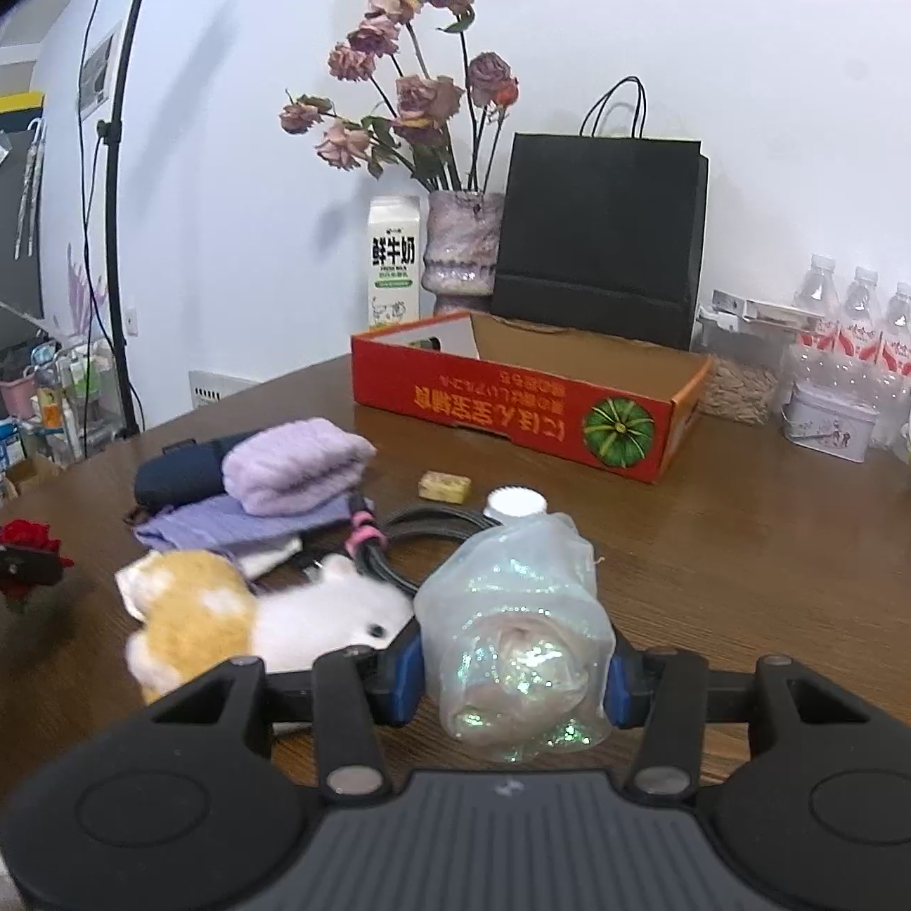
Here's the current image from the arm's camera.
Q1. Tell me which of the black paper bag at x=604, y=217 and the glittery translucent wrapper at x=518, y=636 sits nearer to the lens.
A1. the glittery translucent wrapper

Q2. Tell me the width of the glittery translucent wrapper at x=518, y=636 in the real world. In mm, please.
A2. 42 mm

